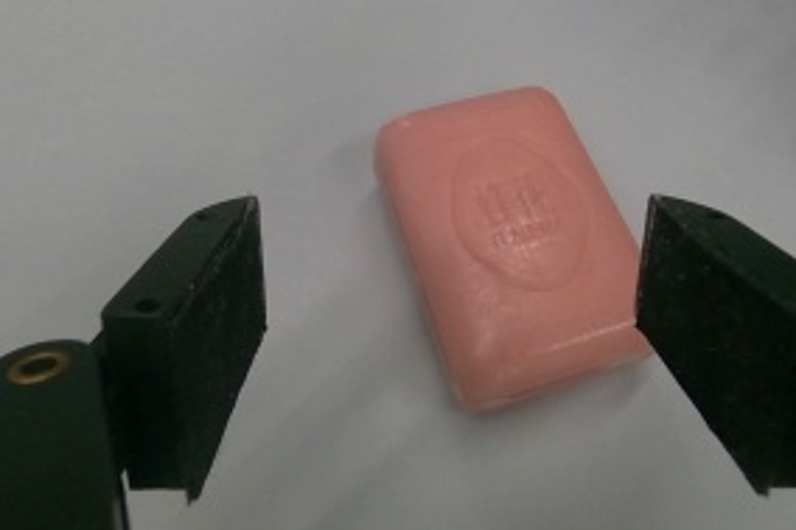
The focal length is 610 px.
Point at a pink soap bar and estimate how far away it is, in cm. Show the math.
Location: (519, 239)
Endpoints: (468, 100), (566, 380)
Span in pixels = sqrt((566 - 468)^2 + (380 - 100)^2) = 297 px
Actual span ≈ 7.6 cm
Distance from the camera = focal length * actual span / span in pixels = 610 * 7.6 / 297 = 15.6 cm
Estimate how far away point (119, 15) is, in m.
0.22
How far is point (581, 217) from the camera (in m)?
0.15
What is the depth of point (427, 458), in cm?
14.5
